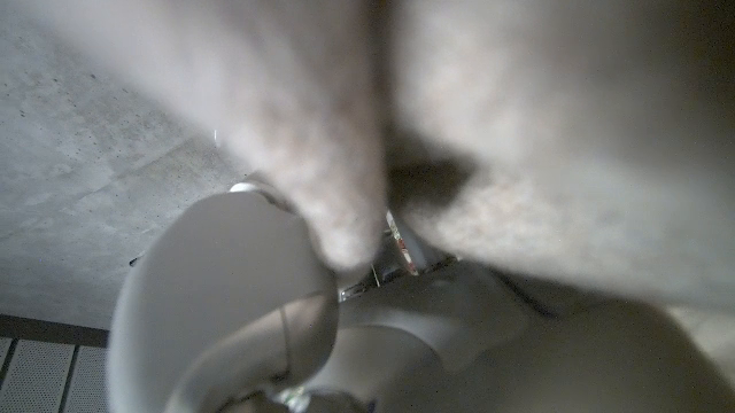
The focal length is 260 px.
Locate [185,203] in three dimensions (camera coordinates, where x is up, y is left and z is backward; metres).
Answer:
(0.037, 0.658, -0.949)

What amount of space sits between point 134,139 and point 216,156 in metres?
0.207

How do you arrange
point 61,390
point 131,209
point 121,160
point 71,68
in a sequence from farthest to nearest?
1. point 61,390
2. point 131,209
3. point 121,160
4. point 71,68

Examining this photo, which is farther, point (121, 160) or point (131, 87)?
point (121, 160)

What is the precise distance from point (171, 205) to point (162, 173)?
141 mm

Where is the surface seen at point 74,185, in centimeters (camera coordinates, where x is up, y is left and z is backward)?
(7.9, 85.6, -75.9)

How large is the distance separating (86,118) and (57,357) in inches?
42.39

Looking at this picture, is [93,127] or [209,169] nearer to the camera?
[93,127]

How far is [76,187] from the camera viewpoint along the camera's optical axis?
0.766 meters

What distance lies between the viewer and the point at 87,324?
122.3 centimetres

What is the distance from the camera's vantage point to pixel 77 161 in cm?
71.9

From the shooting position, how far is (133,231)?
0.950 m

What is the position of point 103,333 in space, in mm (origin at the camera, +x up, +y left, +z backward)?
(-553, 1307, -1293)

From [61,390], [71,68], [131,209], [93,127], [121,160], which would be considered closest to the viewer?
[71,68]

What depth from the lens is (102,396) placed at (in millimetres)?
1167

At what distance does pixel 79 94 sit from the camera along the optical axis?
2.024 ft

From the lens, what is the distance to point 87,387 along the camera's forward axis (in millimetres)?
1136

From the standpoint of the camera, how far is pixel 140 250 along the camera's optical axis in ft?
3.366

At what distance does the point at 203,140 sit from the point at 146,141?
0.478ft

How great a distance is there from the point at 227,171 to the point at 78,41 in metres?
0.436

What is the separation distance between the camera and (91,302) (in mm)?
1125

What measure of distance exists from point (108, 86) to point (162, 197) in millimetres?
370
